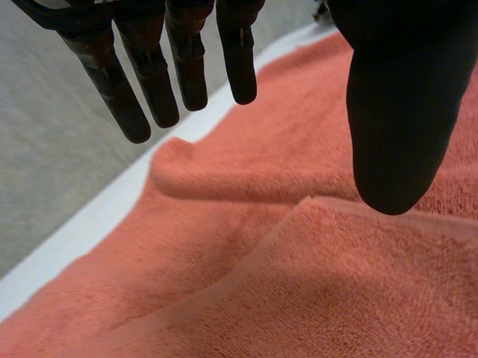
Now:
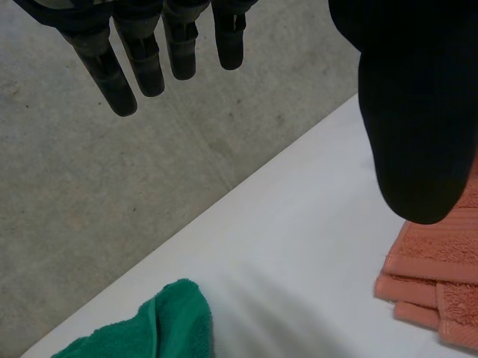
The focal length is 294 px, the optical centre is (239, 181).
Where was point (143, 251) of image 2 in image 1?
[12, 258]
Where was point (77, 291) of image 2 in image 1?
out of view
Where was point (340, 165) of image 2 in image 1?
[259, 112]
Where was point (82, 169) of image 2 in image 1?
out of view
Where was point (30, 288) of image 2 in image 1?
out of view
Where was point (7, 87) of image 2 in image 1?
out of view
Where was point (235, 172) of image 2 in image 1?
[132, 145]
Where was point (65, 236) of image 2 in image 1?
out of view
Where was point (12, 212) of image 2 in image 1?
out of view
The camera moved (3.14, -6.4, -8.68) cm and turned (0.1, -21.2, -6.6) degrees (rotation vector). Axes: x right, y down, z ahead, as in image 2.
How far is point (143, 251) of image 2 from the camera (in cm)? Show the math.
Same point in image 1: (12, 258)
Lens distortion: small
With the camera's turn undone = (12, 258) rotated by (-0.1, 21.2, 6.6) degrees = (146, 228)
Parallax in y = 228 - 251 = -23 px
Pixels from centre = 228 - 181 = 47 px
Depth = (focal length * move down - pixels from centre * move ahead) / parallax = (294 * (-6.4) - 47 * (-8.68)) / (-23) = (-1881.6 - (-407.96)) / (-23) = -1473.64 / (-23) = 64.1 cm
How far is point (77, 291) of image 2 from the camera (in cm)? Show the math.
Same point in image 1: out of view, so can't triangulate
Estimated depth: about 59.4 cm
